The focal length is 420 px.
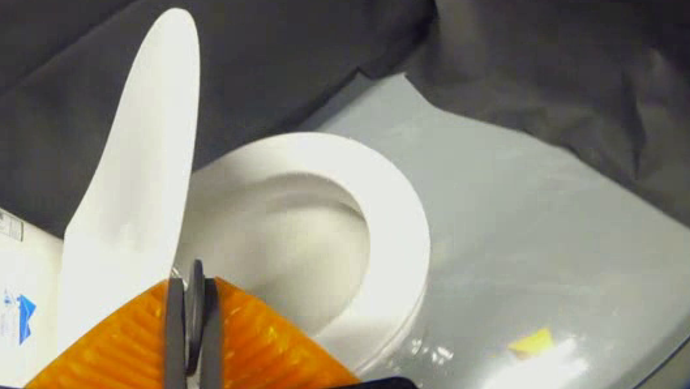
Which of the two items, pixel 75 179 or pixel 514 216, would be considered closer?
pixel 514 216

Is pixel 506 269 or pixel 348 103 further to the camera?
pixel 348 103

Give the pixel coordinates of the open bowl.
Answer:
[287, 240]

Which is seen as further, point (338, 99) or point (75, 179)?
point (338, 99)

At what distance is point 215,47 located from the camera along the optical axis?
2.713ft

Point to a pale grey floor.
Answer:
(561, 227)

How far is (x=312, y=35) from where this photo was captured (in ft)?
3.079

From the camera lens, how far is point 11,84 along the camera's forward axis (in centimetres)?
63.2

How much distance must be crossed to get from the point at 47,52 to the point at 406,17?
2.983ft

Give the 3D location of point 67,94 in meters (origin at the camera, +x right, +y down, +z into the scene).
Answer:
(-0.583, -0.229, 0.725)

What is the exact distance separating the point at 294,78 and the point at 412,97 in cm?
31.1

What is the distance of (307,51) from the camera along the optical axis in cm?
97.0

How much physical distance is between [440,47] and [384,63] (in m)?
0.175

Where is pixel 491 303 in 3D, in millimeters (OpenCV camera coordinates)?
(278, 232, 700)

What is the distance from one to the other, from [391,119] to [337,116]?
161 millimetres

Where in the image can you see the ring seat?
[398,221]

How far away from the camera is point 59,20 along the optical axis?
0.591 meters

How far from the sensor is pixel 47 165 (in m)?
0.838

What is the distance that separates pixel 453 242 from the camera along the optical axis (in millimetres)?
798

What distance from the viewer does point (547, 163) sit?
78.8 cm
